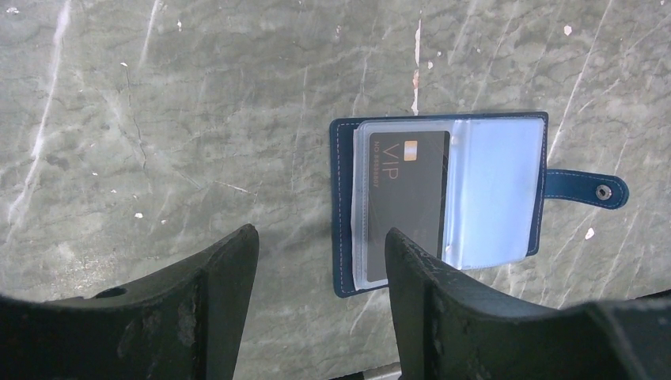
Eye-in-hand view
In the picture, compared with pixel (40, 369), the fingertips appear higher.
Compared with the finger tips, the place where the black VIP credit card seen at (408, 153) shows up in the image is higher.
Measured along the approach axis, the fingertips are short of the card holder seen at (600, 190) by 2.4 in.
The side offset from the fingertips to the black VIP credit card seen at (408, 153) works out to 1.9 in to the right.
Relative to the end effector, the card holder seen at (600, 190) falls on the right.
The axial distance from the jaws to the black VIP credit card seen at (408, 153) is 2.3 in.
